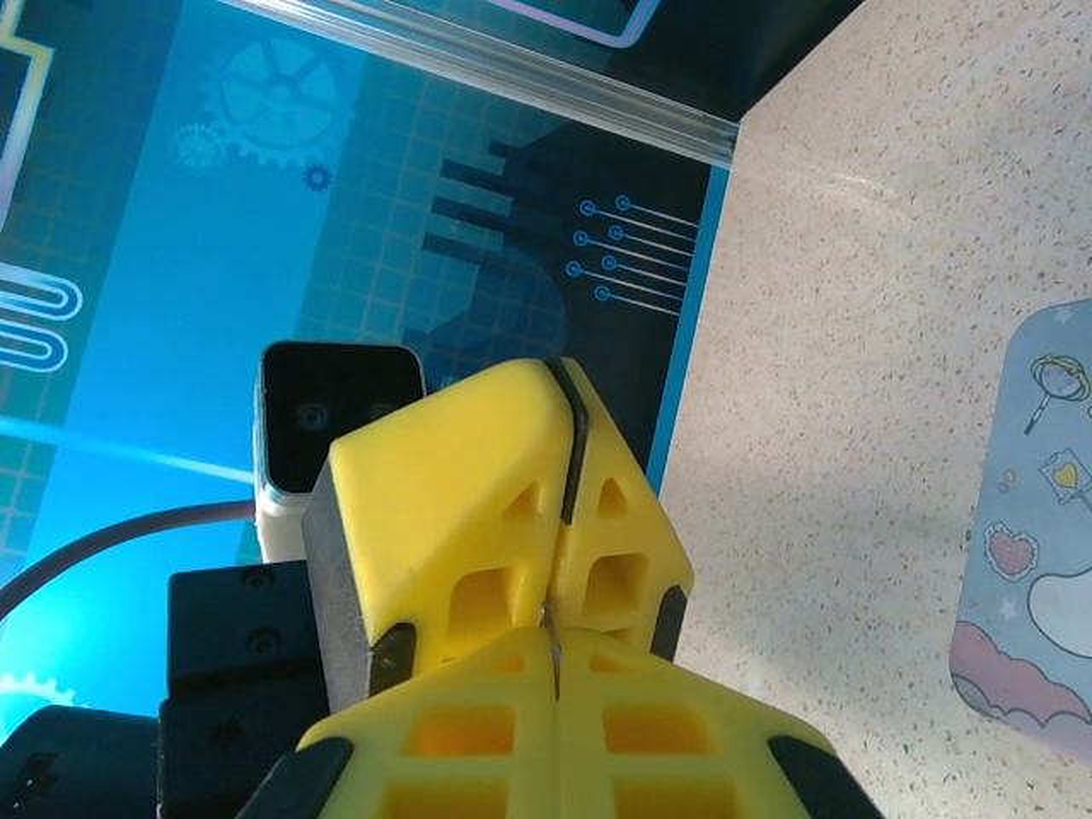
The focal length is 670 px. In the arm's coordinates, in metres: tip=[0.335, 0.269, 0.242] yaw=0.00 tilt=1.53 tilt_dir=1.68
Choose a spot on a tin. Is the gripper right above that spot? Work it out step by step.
Tin: pixel (1041, 514)
Spot straight below the gripper: (558, 664)
Error right in the picture ≈ -0.004 m
Error up in the picture ≈ 0.089 m
Picture right, in the arm's axes = (cos(yaw), sin(yaw)) = (cos(0.00), sin(0.00)) = (1.000, 0.000)
Picture up, in the arm's axes = (-sin(yaw), cos(yaw)) = (0.000, 1.000)
Move = error right * picture right + error up * picture up = -0.004 * (1.000, 0.000) + 0.089 * (0.000, 1.000) = (-0.004, 0.089) m
Goal = tip + move = (0.335, 0.269) + (-0.004, 0.089) = (0.331, 0.358) m
Distance to move = sqrt((-0.004)^2 + 0.089^2) = 0.089 m
Lined up (within 0.02 m)? 0.089 >= 0.02, so no
